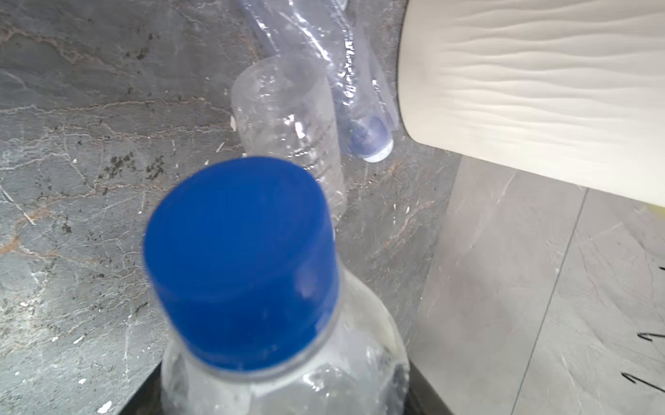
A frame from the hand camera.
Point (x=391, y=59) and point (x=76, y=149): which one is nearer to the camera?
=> Point (x=76, y=149).
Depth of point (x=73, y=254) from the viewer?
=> ~145 millimetres.
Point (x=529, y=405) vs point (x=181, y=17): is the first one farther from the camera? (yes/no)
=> Yes.
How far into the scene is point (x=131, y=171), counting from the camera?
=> ~157 millimetres.
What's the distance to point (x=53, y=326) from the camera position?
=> ~147 millimetres.
